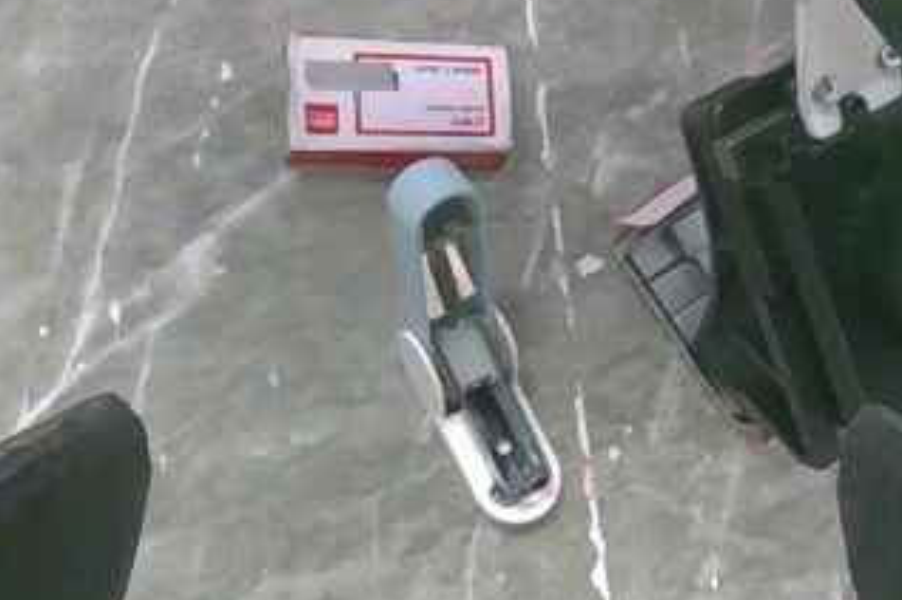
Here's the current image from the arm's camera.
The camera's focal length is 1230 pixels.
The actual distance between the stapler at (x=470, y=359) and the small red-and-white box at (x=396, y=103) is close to 0.082 m.
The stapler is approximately 0.033 m in width.
